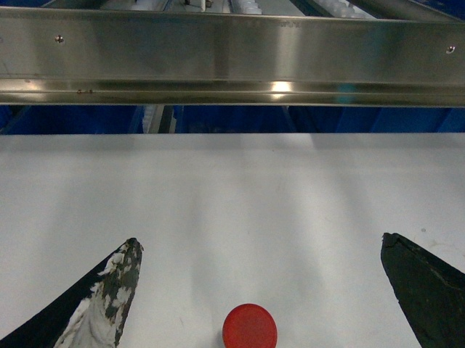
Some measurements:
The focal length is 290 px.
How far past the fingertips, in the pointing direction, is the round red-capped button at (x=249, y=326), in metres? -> ~0.045 metres
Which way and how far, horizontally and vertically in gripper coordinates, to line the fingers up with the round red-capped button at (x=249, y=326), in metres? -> left 0.001 metres and down 0.118 metres
